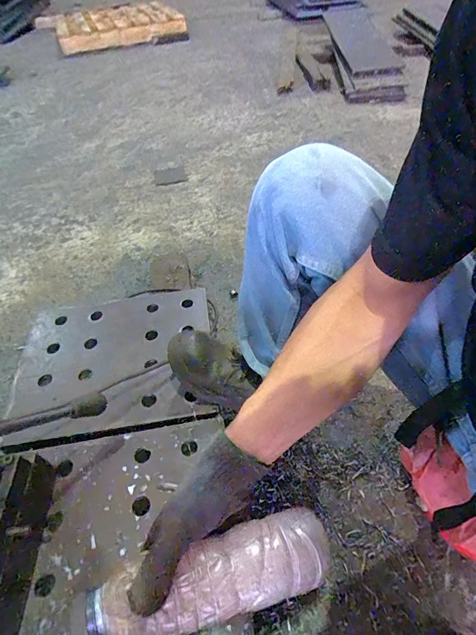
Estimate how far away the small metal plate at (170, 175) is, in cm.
142.9
